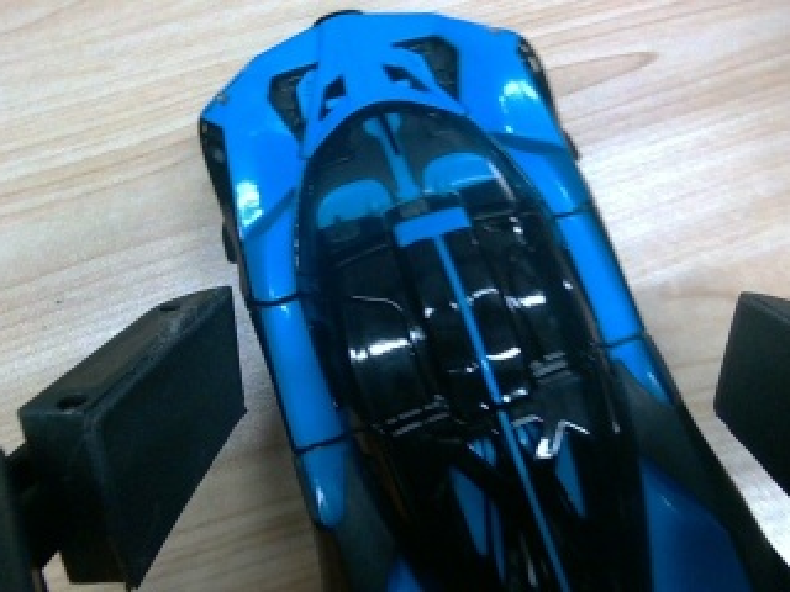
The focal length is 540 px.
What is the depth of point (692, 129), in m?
0.128
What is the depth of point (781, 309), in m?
0.081
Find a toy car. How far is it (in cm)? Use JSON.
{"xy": [507, 467], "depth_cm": 6.8}
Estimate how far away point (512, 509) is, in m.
0.067
